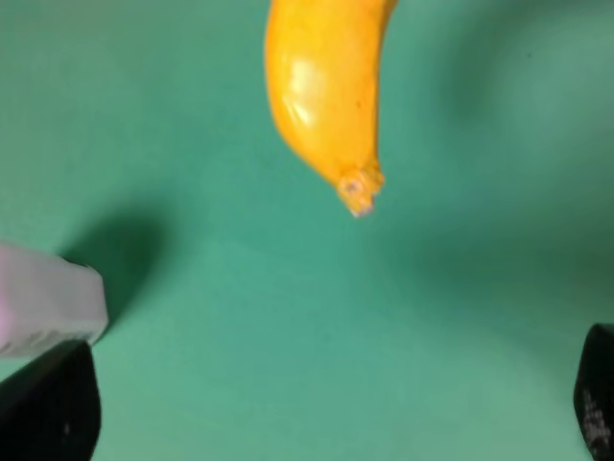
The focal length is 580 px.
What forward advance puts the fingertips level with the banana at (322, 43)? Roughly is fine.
5 centimetres
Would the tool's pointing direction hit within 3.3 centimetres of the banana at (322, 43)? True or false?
false
